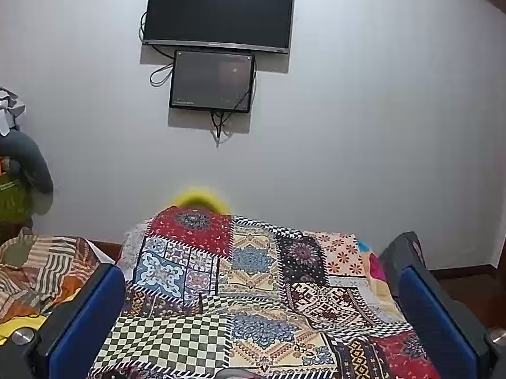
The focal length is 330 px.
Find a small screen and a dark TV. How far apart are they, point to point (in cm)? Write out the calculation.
Small screen: pixel (212, 81), depth ≈ 153.5 cm
Dark TV: pixel (220, 9), depth ≈ 147.7 cm
Difference in the image plane ≈ 37.0 cm
Depth difference = 153.5 − 147.7 = 5.8 cm
Total distance = √(difference in the image plane² + depth difference²) = √(37.0² + 5.8²) = 37.5 cm
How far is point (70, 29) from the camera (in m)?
1.470
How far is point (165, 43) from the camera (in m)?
1.483
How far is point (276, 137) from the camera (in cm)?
169.0
